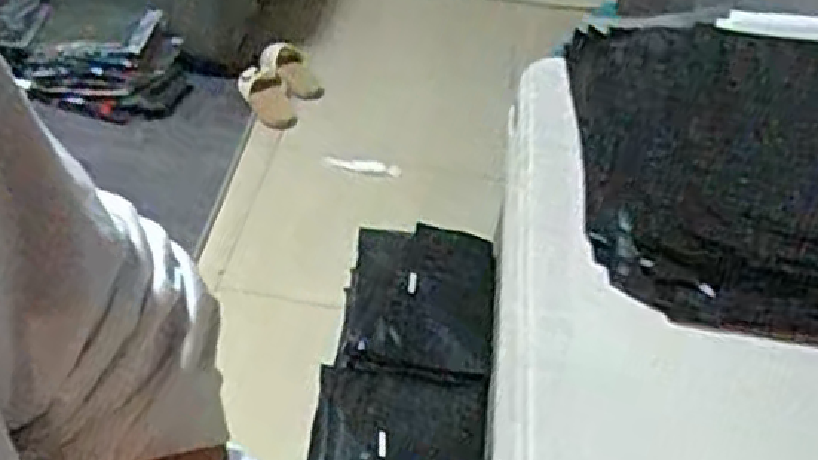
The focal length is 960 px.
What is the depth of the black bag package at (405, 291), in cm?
140.1
